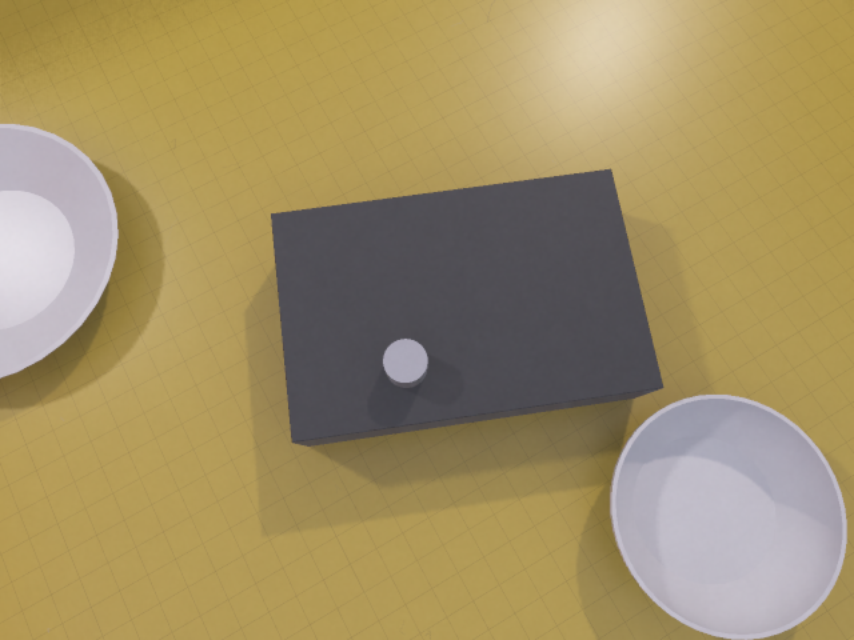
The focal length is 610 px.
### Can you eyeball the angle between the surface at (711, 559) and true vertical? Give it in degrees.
about 90 degrees

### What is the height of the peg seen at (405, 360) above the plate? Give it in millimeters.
about 18 mm

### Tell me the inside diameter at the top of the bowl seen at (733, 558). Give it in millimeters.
about 110 mm

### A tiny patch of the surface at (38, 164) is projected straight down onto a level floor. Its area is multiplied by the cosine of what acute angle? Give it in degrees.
about 32 degrees

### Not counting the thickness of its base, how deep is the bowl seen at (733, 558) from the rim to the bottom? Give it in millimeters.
about 27 mm

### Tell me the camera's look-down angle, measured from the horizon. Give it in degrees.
about 76 degrees

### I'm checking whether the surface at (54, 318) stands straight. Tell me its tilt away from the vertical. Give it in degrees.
about 60 degrees

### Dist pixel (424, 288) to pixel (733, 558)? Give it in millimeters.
about 213 mm

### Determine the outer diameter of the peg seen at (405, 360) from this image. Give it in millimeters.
about 21 mm

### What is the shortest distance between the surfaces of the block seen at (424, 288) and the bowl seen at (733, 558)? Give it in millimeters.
about 9 mm

